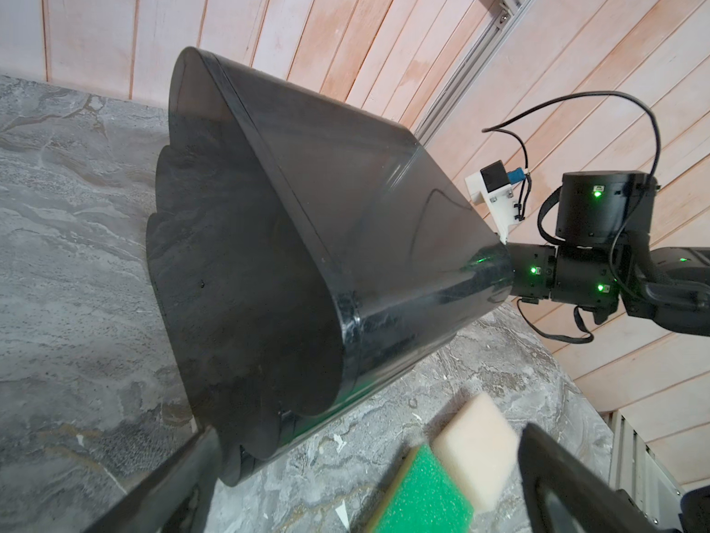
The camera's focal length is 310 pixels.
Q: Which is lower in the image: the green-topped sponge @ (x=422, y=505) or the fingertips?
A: In the image, the green-topped sponge @ (x=422, y=505) appears lower than the fingertips.
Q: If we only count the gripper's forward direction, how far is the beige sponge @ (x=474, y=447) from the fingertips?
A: Approximately 0.141 m.
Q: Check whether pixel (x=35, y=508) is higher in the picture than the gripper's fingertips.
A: No.
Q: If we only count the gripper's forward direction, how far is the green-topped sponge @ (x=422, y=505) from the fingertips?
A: Approximately 0.083 m.
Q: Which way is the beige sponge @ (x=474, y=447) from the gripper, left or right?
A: That's right.
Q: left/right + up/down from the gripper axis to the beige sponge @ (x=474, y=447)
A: To center the beige sponge @ (x=474, y=447) on the tool axis, the gripper moves 0.111 m to the right and 0.214 m down.
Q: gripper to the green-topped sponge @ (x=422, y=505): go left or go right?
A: Going by the photo, right.
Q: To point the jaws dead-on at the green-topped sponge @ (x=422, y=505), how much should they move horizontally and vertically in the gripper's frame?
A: Go 0.046 m to the right and 0.197 m down.
